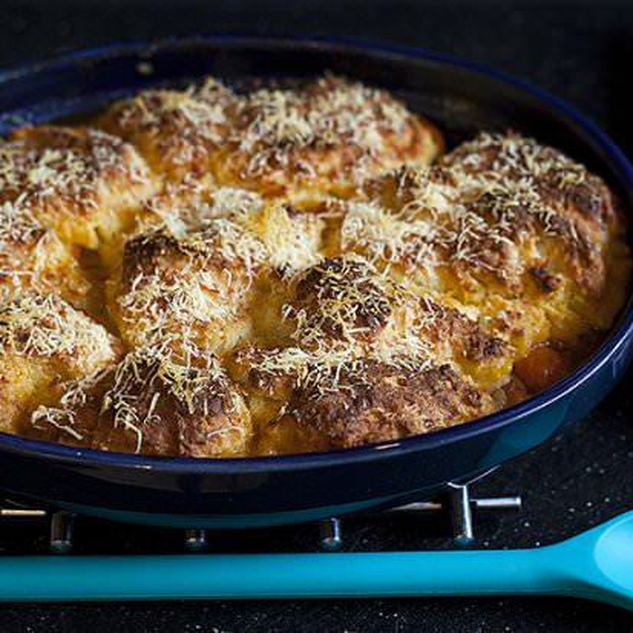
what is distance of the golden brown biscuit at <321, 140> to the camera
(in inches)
Approximately 30.7 inches.

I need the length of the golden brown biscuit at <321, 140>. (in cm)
Approximately 8.4 centimetres.

